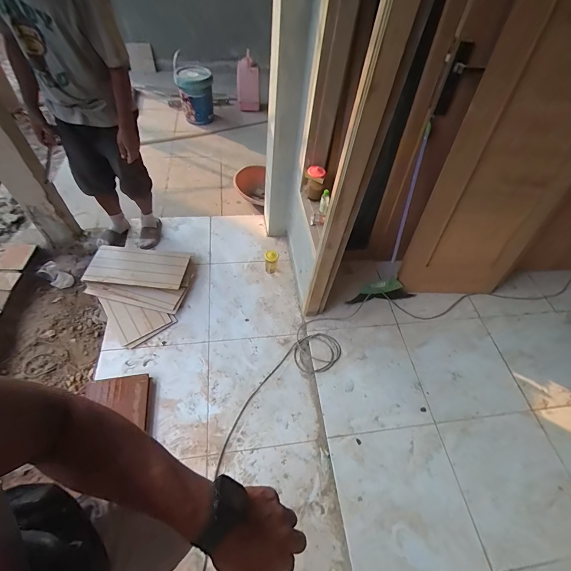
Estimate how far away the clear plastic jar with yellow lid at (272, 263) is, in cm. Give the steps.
Edge pixels: (271, 250), (271, 273)
Real span ≈ 13.8 cm
Apparent span = 273 − 250 = 23 px
Focal length ≈ 300 px
Distance = focal length × real span / apparent span = 300 × 13.8 / 23 = 180.0 cm
